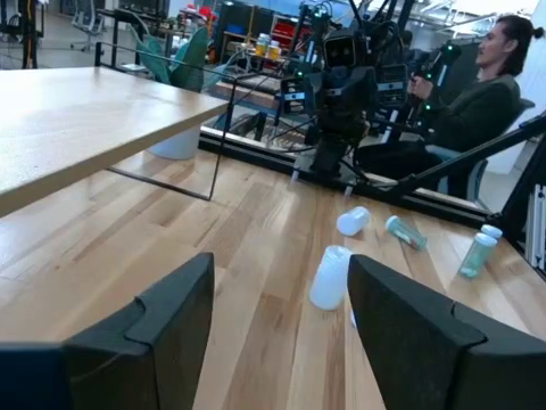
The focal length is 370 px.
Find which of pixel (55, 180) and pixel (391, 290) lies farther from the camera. pixel (55, 180)
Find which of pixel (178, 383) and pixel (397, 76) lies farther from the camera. pixel (397, 76)
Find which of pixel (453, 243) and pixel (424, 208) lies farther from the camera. pixel (424, 208)
